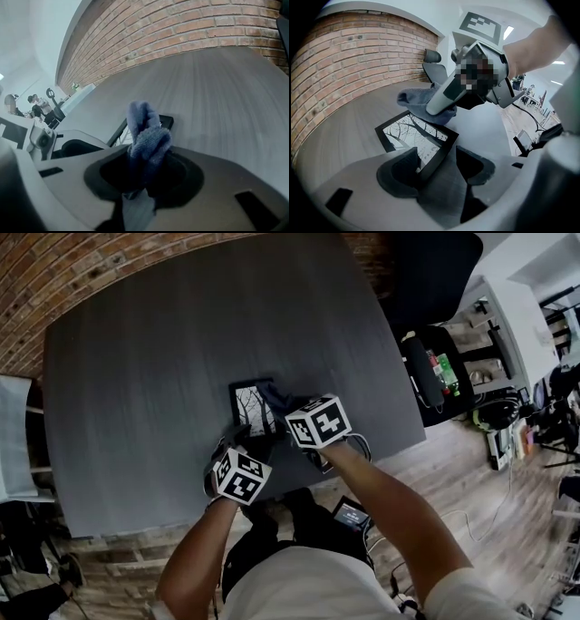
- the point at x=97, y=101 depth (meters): 0.444
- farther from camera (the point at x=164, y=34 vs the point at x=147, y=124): point at x=164, y=34
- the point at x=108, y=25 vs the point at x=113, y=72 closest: point at x=108, y=25
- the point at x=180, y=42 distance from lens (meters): 0.384
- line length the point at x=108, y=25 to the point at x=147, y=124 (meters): 0.817
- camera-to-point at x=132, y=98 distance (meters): 0.296
